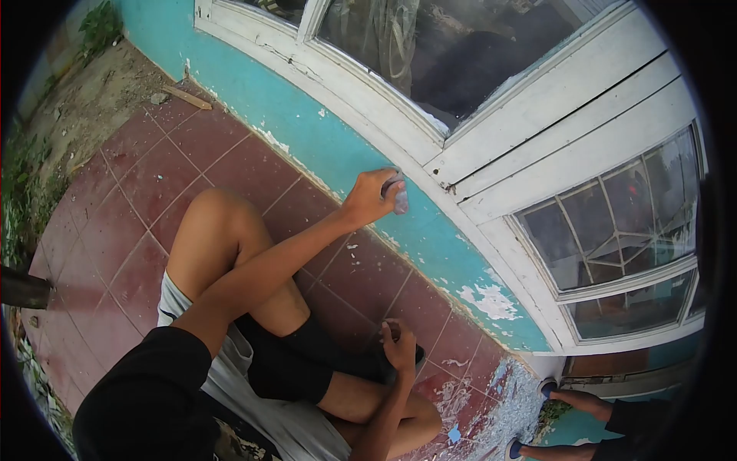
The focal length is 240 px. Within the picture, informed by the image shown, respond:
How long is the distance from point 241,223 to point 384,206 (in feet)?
0.777

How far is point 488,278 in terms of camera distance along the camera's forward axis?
0.486 meters

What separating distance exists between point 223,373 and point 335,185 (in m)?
0.472

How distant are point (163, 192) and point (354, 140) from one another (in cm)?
48.5

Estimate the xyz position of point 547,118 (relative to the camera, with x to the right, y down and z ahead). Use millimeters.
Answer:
(230, -137, 185)

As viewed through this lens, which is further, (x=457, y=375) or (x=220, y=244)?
(x=457, y=375)

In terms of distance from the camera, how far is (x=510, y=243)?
0.366 m

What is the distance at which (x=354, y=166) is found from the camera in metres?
0.469

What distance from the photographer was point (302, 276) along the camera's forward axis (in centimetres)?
53.6

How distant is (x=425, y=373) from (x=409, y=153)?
0.595 m

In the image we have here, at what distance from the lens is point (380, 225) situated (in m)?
0.594

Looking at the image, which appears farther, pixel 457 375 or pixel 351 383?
pixel 457 375

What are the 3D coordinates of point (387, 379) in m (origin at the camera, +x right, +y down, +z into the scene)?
(0.070, 0.321, 0.443)

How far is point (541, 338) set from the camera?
0.517 m

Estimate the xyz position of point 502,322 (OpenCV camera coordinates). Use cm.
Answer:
(45.7, 27.8, 59.1)

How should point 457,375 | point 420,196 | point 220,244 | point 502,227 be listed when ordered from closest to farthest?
point 220,244 → point 502,227 → point 420,196 → point 457,375

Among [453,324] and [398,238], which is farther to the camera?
[453,324]

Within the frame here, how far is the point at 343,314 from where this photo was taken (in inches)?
21.48

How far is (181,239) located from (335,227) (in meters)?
0.255

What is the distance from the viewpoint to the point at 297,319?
0.385 metres

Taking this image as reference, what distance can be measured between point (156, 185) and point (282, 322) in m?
0.481

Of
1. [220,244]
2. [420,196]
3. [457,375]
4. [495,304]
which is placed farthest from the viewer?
[457,375]

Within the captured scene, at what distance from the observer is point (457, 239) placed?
1.503 ft
